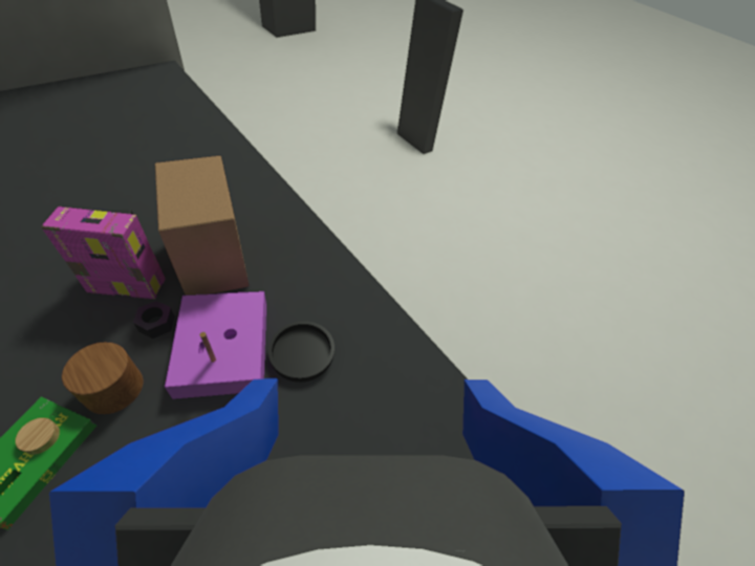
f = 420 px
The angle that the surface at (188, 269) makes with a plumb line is 0 degrees.
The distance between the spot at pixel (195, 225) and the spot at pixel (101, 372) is 12.1 centimetres.
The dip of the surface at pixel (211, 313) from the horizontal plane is 0 degrees.
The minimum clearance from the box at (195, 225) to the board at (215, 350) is 1.2 centimetres.
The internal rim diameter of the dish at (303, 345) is 4.8 centimetres.
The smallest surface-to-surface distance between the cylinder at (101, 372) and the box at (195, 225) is 7.2 centimetres.
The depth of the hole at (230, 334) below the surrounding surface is 0.9 centimetres.
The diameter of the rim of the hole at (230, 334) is 1.1 centimetres.
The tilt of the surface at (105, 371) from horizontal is 0 degrees.
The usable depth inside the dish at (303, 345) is 0.7 centimetres.
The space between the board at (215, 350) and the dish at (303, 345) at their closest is 0.4 centimetres.
